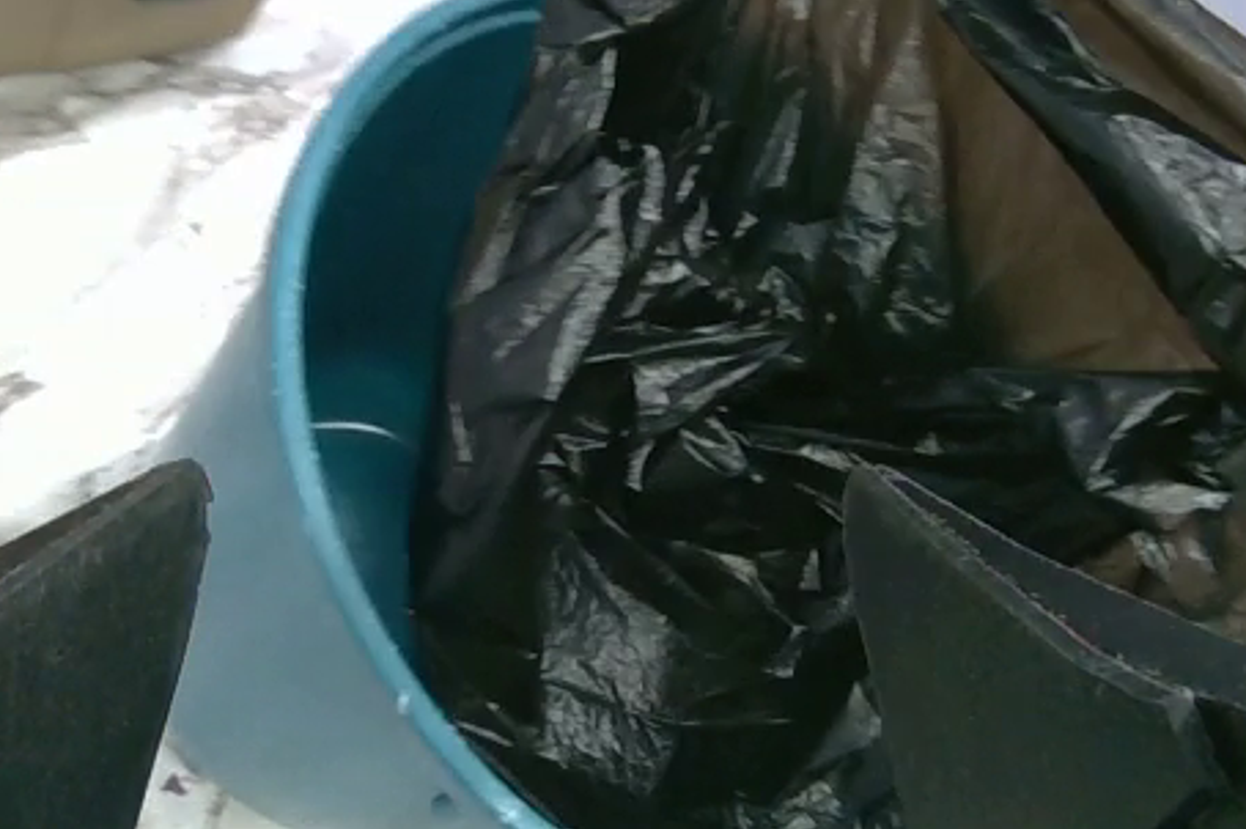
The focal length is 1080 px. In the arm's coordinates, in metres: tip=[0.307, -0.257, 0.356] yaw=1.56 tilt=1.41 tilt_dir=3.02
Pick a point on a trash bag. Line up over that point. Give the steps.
Trash bag: at (887, 174)
Where the gripper would land: (352, 598)
Offset right in the image ≈ 0.083 m
Offset up in the image ≈ 0.086 m
Image right, in the arm's axes = (cos(yaw), sin(yaw)) = (cos(1.56), sin(1.56)) = (0.011, 1.000)
Image up, in the arm's axes = (-sin(yaw), cos(yaw)) = (-1.000, 0.011)
Move = offset right × image right + offset up × image up = 0.083 × (0.011, 1.000) + 0.086 × (-1.000, 0.011) = (-0.085, 0.084) m
Target = tip + move = (0.307, -0.257) + (-0.085, 0.084) = (0.222, -0.173) m
Length of the move = √((-0.085)² + 0.084²) = 0.120 m
Lined up to begin with (within 0.02 m)? 0.120 ≥ 0.02, so no
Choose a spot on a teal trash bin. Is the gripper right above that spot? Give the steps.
Teal trash bin: at (352, 284)
Where the gripper would land: (352, 598)
Offset right in the image ≈ 0.048 m
Offset up in the image ≈ 0.173 m
Image right, in the arm's axes = (cos(yaw), sin(yaw)) = (cos(1.56), sin(1.56)) = (0.011, 1.000)
Image up, in the arm's axes = (-sin(yaw), cos(yaw)) = (-1.000, 0.011)
Move = offset right × image right + offset up × image up = 0.048 × (0.011, 1.000) + 0.173 × (-1.000, 0.011) = (-0.172, 0.050) m
Target = tip + move = (0.307, -0.257) + (-0.172, 0.050) = (0.135, -0.207) m
Length of the move = √((-0.172)² + 0.050²) = 0.179 m
Lined up (within 0.02 m)? 0.179 ≥ 0.02, so no
